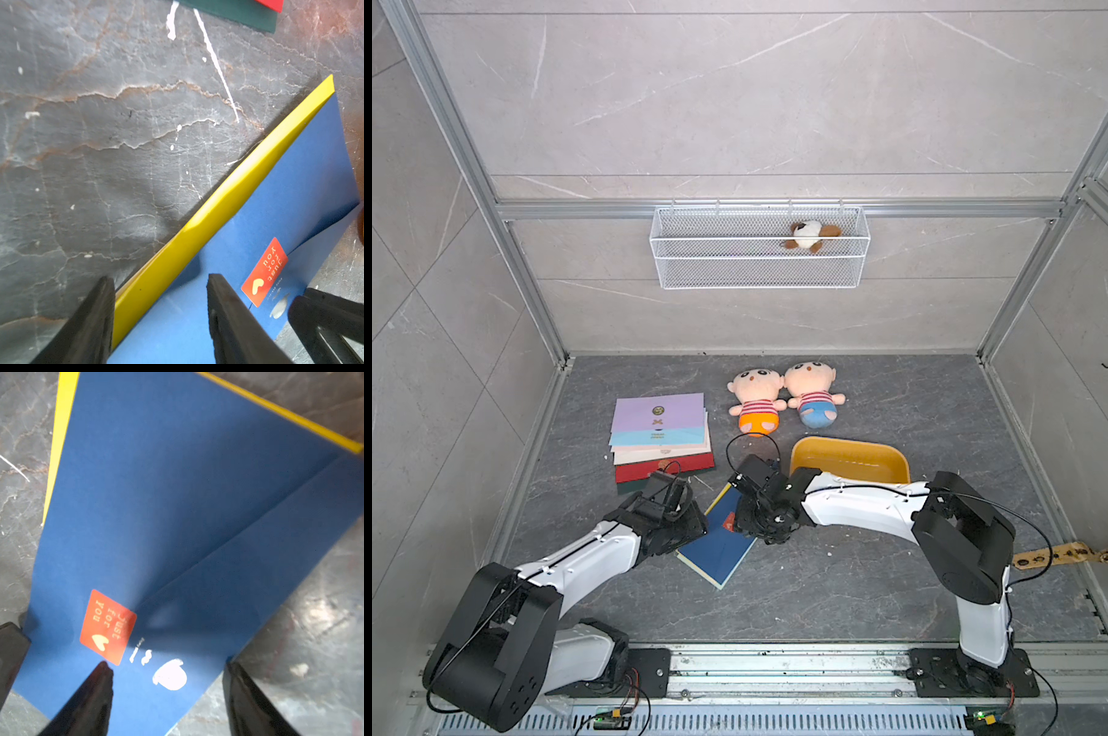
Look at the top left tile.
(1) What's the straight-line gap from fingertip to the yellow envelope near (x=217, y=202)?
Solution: That's about 53 millimetres.
